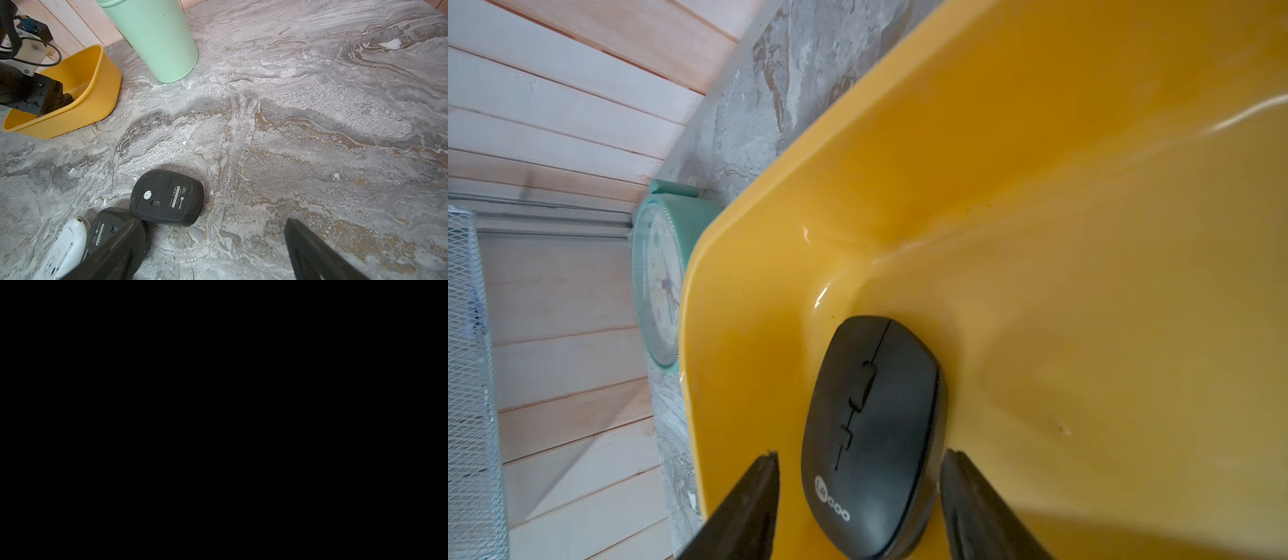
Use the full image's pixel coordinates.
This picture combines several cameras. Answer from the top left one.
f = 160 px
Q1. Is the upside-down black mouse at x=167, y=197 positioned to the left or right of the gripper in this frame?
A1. left

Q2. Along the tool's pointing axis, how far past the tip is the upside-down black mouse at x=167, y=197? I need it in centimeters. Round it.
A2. 8 cm

